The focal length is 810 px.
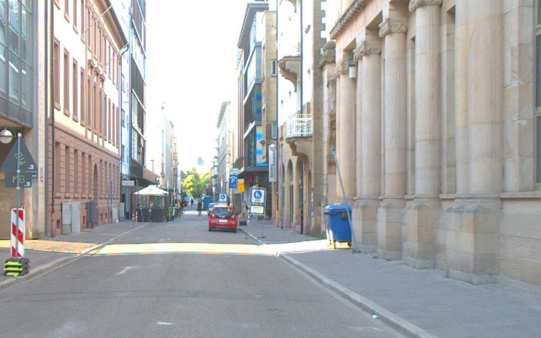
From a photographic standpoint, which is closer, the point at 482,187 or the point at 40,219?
the point at 482,187

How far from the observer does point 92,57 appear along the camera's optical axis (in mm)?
47461

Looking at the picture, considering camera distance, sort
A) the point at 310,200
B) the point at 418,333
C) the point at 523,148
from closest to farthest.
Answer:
1. the point at 418,333
2. the point at 523,148
3. the point at 310,200

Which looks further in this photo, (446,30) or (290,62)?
(290,62)

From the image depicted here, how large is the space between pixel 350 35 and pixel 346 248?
22.0 feet

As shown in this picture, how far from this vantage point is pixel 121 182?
2526 inches

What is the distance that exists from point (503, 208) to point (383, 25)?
28.4ft

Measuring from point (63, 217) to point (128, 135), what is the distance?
36.5 m

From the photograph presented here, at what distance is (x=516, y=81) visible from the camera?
1430cm

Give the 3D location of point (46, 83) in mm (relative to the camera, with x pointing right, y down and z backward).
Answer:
(-9319, -3404, -33069)

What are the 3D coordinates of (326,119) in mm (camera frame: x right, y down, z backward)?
(2362, -2010, -34710)

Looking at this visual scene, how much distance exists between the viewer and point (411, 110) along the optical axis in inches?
837

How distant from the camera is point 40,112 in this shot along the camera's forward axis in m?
31.5

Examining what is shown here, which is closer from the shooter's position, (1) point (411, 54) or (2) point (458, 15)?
(2) point (458, 15)

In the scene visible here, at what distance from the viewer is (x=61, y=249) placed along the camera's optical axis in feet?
89.5

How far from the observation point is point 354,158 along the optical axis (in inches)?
1100

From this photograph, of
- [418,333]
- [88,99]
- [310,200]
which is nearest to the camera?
[418,333]

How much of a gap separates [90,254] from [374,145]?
979cm

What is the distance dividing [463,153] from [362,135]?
380 inches

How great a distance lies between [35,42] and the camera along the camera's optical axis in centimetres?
3133

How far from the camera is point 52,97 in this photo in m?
34.0

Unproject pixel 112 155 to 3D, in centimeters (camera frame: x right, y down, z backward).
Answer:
(-1137, -93, -5741)

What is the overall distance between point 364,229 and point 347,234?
2.15 meters
